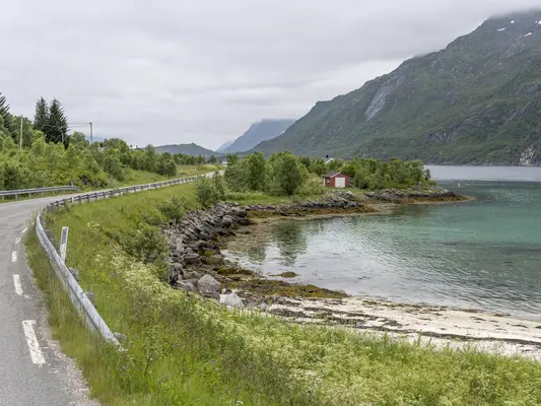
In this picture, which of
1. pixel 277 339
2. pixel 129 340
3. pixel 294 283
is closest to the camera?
pixel 129 340

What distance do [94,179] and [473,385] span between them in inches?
2938

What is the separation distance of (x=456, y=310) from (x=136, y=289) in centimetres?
2380

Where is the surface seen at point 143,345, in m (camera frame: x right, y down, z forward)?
(-2.49, 2.80, 9.23)

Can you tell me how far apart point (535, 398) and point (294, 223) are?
211ft

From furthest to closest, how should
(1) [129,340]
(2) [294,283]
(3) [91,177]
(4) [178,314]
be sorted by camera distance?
(3) [91,177] > (2) [294,283] > (4) [178,314] > (1) [129,340]

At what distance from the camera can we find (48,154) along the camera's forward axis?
238 ft

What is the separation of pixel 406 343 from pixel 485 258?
3619 centimetres

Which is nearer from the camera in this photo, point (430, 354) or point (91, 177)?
point (430, 354)

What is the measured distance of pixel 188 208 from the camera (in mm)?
66937

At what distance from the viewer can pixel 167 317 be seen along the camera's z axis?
12.5 m

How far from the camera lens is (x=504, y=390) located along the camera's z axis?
1381 cm

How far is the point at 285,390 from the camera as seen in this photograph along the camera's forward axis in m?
9.04

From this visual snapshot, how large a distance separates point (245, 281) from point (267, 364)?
86.1 feet

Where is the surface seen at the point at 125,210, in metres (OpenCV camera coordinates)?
(-13.89, 0.74, 44.96)

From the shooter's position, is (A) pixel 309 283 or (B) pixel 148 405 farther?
(A) pixel 309 283

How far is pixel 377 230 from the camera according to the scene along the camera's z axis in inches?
2784

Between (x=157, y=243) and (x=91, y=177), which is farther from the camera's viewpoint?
(x=91, y=177)

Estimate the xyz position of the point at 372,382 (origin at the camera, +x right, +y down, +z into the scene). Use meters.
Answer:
(2.73, 4.82, 12.66)

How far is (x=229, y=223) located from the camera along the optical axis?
6878 cm

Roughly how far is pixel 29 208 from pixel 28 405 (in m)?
32.5

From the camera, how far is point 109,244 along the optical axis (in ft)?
102

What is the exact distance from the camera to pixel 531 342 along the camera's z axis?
23147 millimetres
